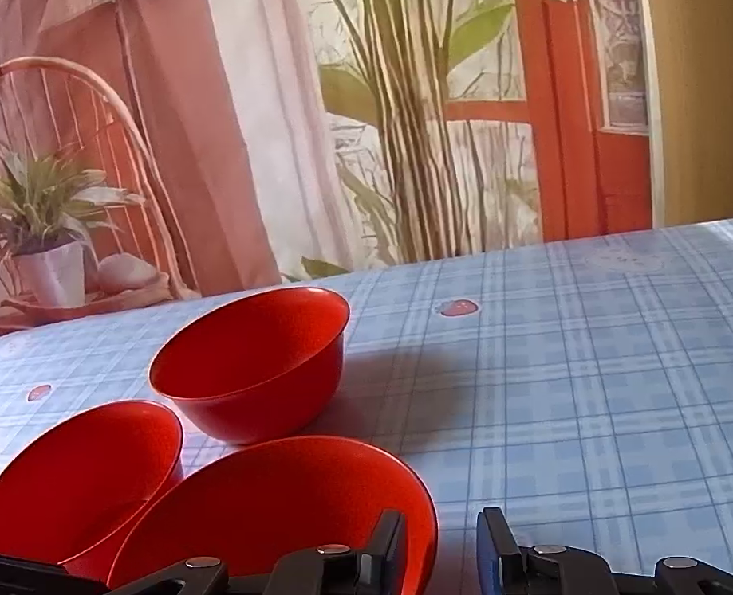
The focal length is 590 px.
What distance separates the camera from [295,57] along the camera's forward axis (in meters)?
0.56

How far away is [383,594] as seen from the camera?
8.7cm

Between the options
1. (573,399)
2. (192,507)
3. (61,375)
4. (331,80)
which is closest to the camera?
(192,507)

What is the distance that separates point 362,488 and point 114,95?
0.58m

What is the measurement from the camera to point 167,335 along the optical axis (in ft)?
1.66

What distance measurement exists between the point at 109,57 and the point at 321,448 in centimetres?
56.8

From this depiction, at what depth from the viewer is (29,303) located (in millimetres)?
787

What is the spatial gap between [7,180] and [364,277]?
541 mm

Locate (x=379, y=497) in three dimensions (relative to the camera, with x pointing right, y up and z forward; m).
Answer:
(0.004, -0.072, 0.208)

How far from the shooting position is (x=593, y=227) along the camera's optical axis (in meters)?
0.53

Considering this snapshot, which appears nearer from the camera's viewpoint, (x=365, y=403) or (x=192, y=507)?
(x=192, y=507)

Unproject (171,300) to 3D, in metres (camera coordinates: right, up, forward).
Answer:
(-0.246, 0.001, 0.727)

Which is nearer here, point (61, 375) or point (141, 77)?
point (61, 375)

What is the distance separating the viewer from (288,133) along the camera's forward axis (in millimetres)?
594

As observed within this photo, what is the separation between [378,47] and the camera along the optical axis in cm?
52.7

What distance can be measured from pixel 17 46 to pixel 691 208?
787mm

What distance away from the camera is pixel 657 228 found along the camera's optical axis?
20.36 inches

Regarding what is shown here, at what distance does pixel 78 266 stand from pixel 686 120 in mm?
724

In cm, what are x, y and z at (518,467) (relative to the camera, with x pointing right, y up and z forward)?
(6.8, -7.7, 25.7)

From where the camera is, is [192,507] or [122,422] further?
[122,422]

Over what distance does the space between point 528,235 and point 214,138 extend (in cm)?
34.1

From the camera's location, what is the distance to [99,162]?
25.79 inches

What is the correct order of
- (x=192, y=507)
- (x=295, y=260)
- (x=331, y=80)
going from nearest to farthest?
(x=192, y=507)
(x=331, y=80)
(x=295, y=260)
